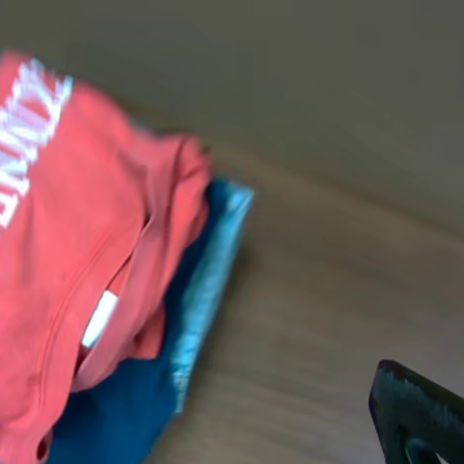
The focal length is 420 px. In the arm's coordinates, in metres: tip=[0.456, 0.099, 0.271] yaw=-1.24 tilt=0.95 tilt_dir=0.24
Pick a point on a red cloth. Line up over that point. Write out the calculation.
Red cloth: pixel (66, 208)
Spot straight below the gripper: (129, 428)
Error right in the image ≈ -0.051 m
Error up in the image ≈ 0.126 m
Image right, in the arm's axes = (cos(yaw), sin(yaw)) = (cos(-1.24), sin(-1.24)) = (0.325, -0.946)
Image up, in the arm's axes = (-sin(yaw), cos(yaw)) = (0.946, 0.325)
Move = error right × image right + error up × image up = -0.051 × (0.325, -0.946) + 0.126 × (0.946, 0.325) = (0.103, 0.089) m
Target = tip + move = (0.456, 0.099) + (0.103, 0.089) = (0.559, 0.188) m
Distance to move = √(0.103² + 0.089²) = 0.136 m
Lined up before the move (within 0.02 m)? 0.136 ≥ 0.02, so no
